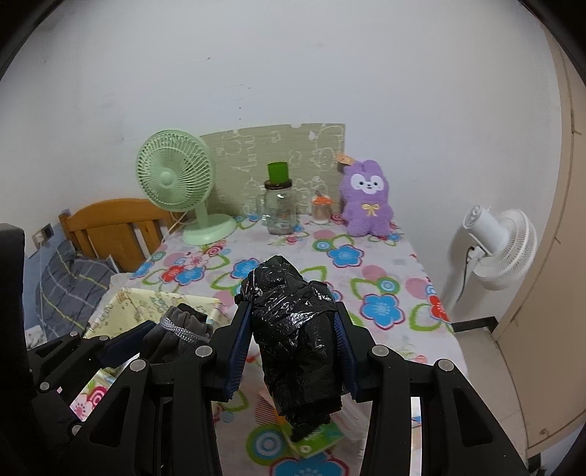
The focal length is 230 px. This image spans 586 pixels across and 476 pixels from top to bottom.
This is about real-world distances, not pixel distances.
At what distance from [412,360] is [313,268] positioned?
10.82 inches

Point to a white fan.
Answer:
[502,245]

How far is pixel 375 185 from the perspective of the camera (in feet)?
1.810

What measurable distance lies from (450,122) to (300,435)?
831 millimetres

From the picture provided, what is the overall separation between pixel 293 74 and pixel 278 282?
0.630 metres

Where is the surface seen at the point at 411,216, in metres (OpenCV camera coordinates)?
(0.407, -0.117, 0.678)

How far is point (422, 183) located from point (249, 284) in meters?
0.702

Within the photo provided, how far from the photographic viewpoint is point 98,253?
89.1cm

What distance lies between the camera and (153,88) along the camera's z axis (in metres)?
0.503

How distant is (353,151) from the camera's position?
597 millimetres

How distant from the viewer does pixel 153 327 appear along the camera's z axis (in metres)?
0.141

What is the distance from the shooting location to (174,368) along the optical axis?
0.214ft

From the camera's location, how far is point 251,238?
60.5 cm

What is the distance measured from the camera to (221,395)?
63 mm

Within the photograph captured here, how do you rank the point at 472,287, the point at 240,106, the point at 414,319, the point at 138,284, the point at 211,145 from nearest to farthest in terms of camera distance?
the point at 414,319
the point at 138,284
the point at 240,106
the point at 211,145
the point at 472,287

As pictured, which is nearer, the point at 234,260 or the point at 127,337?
the point at 127,337

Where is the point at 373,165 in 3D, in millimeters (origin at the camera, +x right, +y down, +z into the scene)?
(235, -243, 583)

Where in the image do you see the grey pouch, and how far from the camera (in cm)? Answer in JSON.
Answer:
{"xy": [180, 330], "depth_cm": 13.3}

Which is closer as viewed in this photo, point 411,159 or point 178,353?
point 178,353
